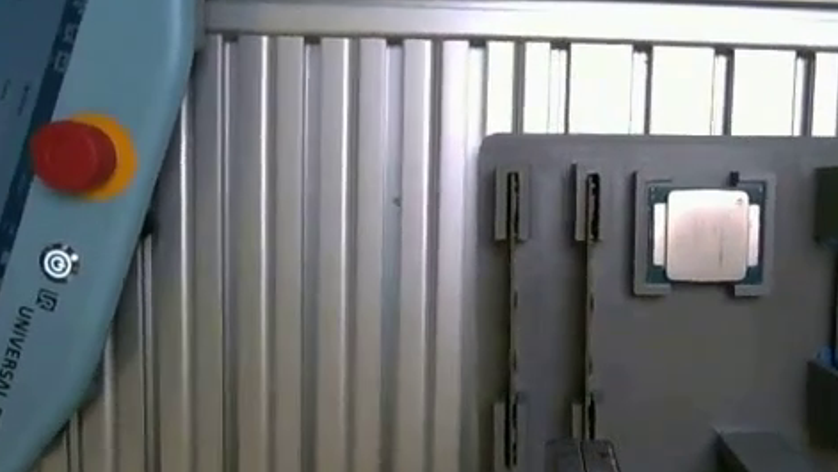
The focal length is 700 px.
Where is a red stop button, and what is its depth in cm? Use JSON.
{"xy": [72, 152], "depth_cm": 28.1}
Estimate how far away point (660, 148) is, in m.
0.335
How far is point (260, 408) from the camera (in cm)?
35.1
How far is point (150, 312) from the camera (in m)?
0.351
